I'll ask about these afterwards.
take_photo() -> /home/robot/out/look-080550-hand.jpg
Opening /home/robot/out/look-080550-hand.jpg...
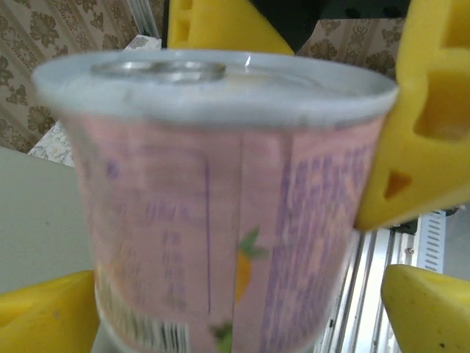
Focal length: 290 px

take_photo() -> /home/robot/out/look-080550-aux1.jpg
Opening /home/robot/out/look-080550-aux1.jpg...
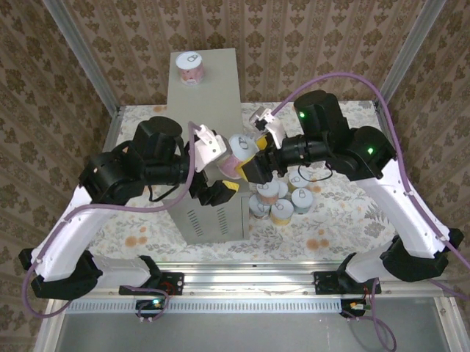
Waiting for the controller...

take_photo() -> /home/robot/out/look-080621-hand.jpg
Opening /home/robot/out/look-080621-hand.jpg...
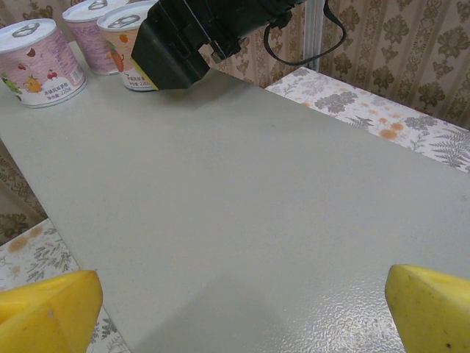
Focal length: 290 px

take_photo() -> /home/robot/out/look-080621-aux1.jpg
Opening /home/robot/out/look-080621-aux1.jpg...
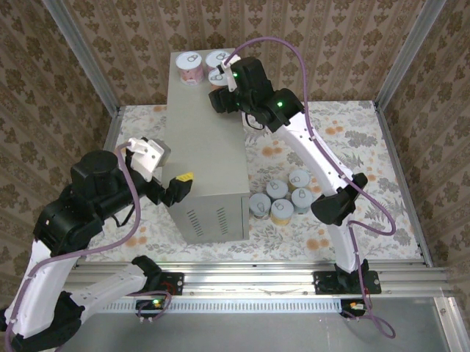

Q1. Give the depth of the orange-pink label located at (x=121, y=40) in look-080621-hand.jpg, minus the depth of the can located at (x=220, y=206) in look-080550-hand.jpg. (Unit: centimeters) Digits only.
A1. 20.5

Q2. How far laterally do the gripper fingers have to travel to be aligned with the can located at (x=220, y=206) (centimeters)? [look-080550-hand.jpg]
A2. 0.5 left

